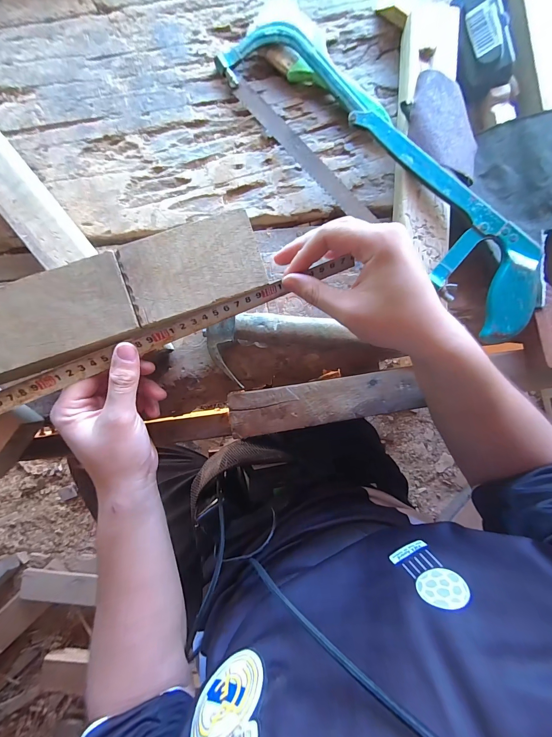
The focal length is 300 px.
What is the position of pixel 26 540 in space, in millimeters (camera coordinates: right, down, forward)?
(-819, 568, 1000)

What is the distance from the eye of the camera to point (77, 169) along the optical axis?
0.351 metres

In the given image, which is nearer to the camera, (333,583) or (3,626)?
(333,583)

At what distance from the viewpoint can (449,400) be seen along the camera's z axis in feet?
0.926

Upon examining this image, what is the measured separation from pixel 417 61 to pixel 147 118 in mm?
305

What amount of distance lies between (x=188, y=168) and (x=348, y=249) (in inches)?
9.71

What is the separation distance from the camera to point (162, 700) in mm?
271

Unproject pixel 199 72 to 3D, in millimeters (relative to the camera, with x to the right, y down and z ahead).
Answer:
(-87, -340, 357)

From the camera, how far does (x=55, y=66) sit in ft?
1.158

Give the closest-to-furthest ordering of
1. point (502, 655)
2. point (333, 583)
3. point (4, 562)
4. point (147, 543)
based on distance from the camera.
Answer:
point (502, 655), point (333, 583), point (147, 543), point (4, 562)

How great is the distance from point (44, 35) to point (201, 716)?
0.659m

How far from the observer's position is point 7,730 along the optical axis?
987 millimetres

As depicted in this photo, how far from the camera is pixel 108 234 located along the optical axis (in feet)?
1.142

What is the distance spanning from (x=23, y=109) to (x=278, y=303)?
0.358 m

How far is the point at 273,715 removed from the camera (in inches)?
7.01

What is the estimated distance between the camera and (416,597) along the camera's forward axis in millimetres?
200

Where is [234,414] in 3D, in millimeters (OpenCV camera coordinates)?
(-45, 51, 330)

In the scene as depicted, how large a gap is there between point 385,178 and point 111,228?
0.319 meters

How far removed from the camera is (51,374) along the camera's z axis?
251mm

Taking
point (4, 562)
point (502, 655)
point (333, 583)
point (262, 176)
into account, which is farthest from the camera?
point (4, 562)

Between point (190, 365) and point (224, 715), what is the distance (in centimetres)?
27.9

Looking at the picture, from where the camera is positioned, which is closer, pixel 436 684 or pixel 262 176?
pixel 436 684
